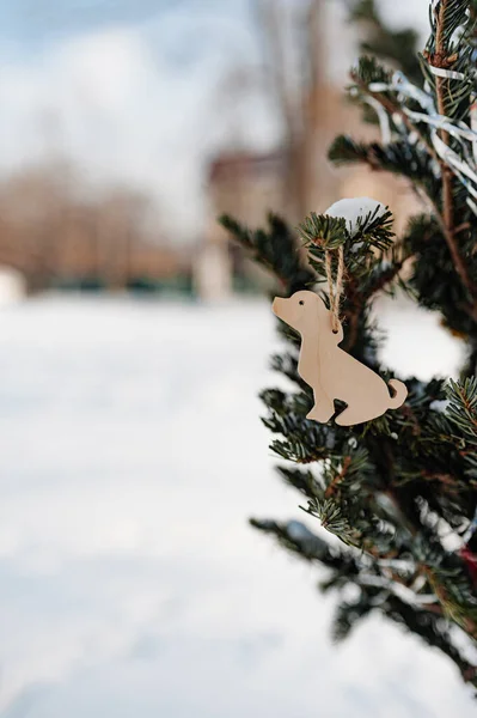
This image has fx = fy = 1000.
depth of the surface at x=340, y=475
55.9 centimetres

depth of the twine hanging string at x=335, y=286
52.2 centimetres

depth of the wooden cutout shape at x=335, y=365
52.2 centimetres

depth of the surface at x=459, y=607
58.6 centimetres

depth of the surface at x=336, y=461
56.5 centimetres

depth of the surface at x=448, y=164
57.5 centimetres

